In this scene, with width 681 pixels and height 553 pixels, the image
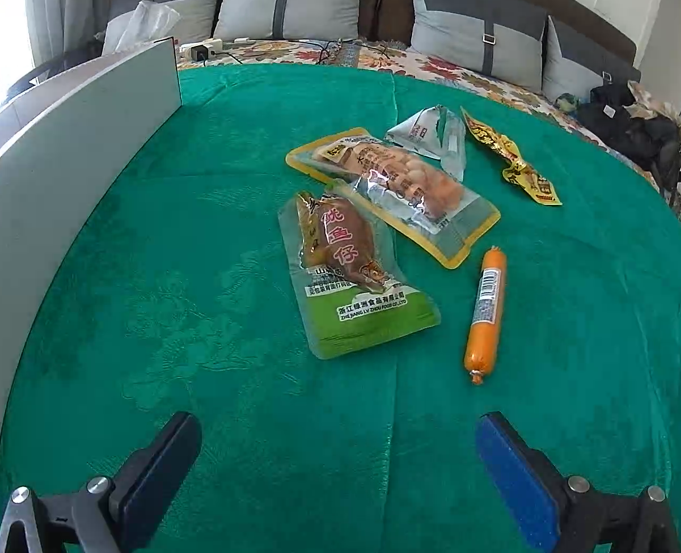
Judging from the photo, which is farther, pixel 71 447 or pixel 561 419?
pixel 561 419

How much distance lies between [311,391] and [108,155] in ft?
0.866

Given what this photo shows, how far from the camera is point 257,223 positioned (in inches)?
8.23

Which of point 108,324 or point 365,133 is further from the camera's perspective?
point 365,133

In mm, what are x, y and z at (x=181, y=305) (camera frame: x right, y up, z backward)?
(-88, -14, -164)

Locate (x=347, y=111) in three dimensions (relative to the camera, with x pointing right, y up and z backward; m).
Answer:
(0.008, 0.192, -0.343)

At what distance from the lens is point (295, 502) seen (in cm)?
11.0

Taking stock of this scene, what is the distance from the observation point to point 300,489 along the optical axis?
0.113 metres

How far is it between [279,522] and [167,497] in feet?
0.182

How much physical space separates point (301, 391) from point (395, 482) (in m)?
0.060

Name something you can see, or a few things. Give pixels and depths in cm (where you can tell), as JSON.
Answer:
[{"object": "crinkled yellow sachet", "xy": [512, 160], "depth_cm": 29.8}, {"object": "desk", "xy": [205, 295], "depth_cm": 17.0}, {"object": "barcode label", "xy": [486, 305], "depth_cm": 16.7}, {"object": "tall white cardboard box wall", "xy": [31, 195]}]

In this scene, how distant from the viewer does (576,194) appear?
1.019 ft

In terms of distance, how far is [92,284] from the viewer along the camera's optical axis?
0.547 feet

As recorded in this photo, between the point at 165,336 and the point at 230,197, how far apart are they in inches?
4.55

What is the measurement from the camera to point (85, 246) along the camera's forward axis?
18.6 cm

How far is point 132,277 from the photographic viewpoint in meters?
0.173

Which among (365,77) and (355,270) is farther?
(365,77)

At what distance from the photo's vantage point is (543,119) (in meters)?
0.748
